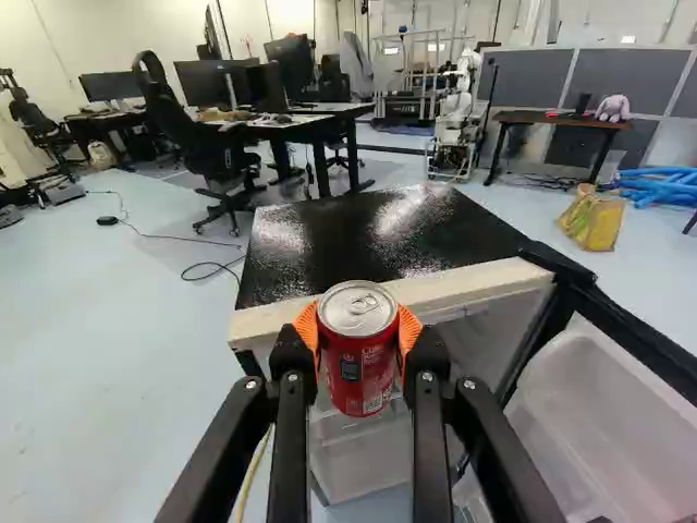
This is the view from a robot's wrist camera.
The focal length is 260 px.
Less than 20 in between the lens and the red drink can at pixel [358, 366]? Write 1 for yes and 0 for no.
1
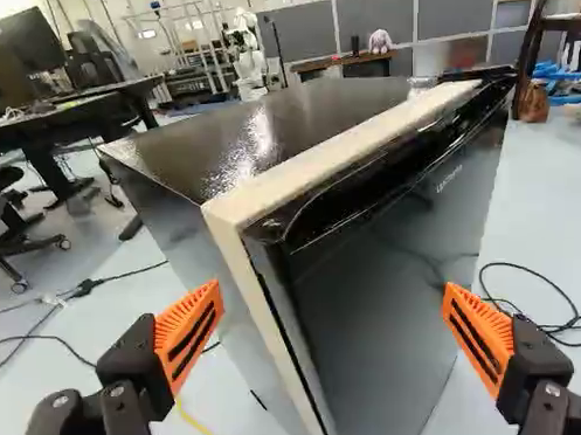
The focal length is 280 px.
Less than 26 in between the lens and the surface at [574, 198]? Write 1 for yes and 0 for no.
0
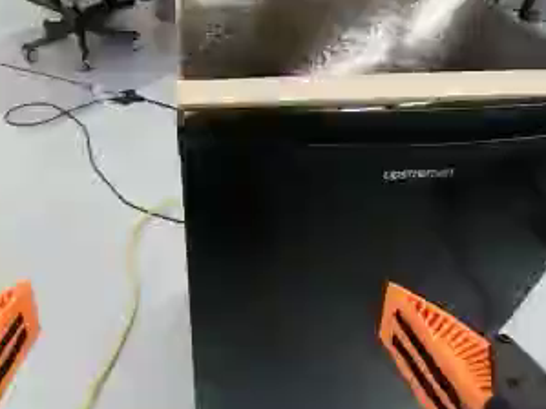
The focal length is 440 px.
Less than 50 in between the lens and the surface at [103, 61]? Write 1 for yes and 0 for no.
0
